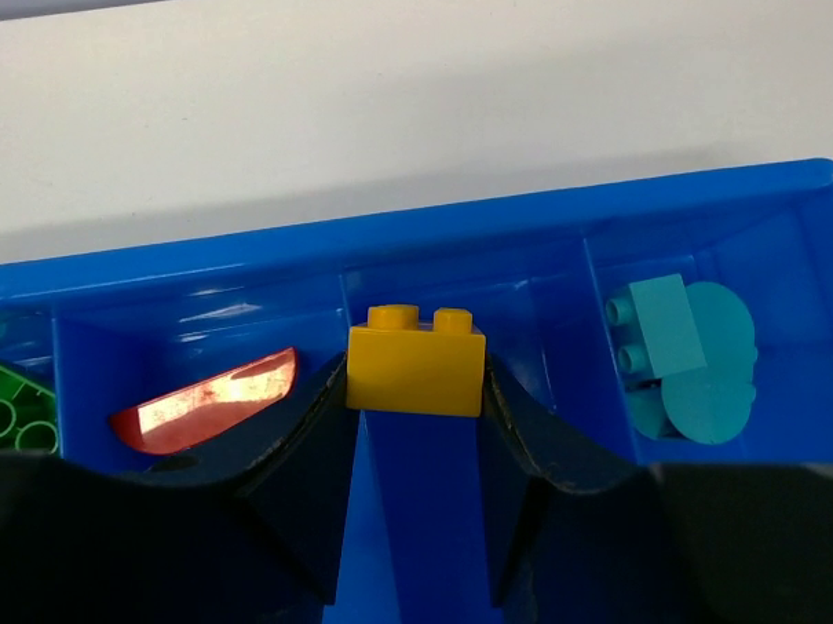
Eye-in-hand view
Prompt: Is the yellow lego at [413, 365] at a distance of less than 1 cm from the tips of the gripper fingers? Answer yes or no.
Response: no

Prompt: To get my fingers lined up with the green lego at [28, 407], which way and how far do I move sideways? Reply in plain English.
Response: The left/right displacement of the green lego at [28, 407] relative to the tool tip is 13.3 cm left.

